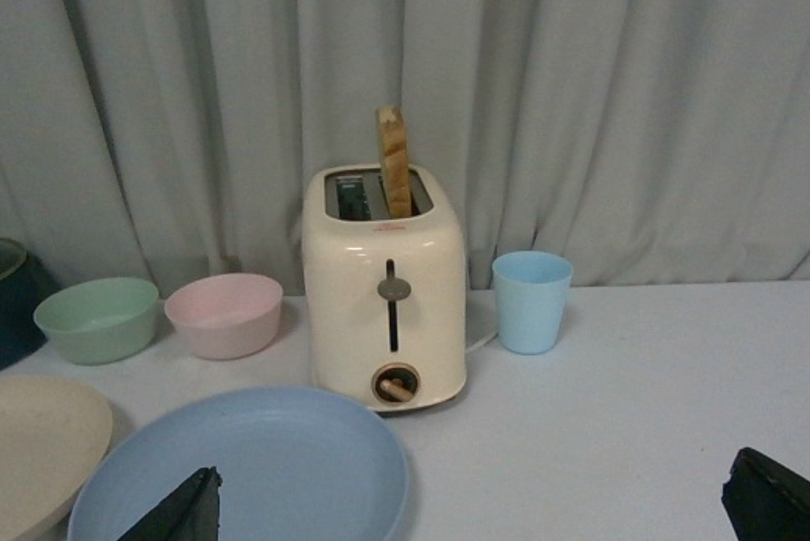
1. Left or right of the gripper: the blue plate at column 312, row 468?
Left
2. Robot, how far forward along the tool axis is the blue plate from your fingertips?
28.4cm
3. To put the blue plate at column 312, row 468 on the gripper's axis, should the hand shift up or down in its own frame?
Down
